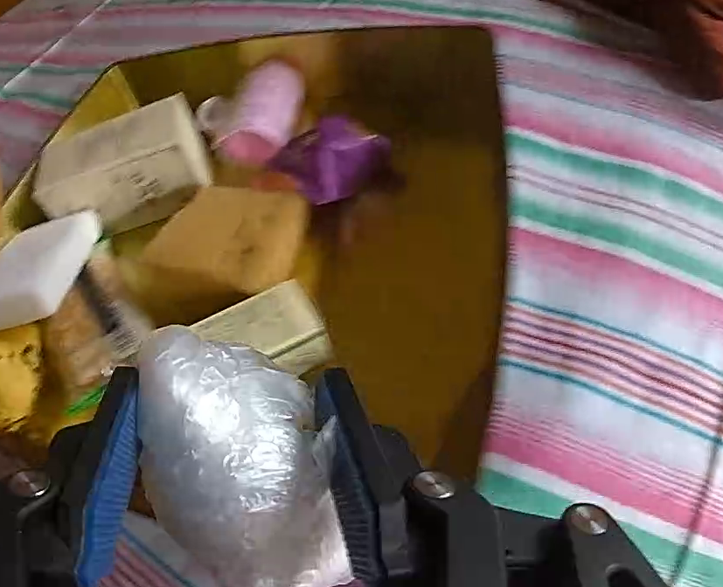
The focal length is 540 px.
### Please report the distance between the lens and point column 251, row 563. Use centimetres. Round it. Just the number.
10

### Which has the lower depth value, point column 377, row 553 or point column 483, row 31?
point column 377, row 553

### Which is the closer of the two, point column 88, row 183 or point column 399, row 113?
point column 88, row 183

